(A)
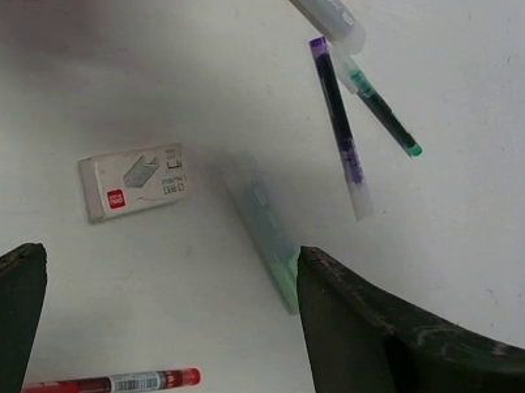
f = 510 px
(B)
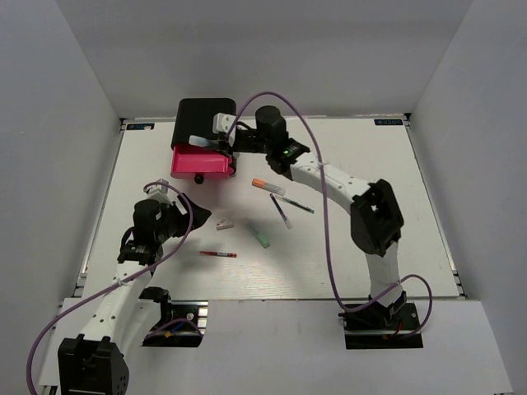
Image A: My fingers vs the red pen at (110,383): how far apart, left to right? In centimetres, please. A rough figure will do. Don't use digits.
three centimetres to the left
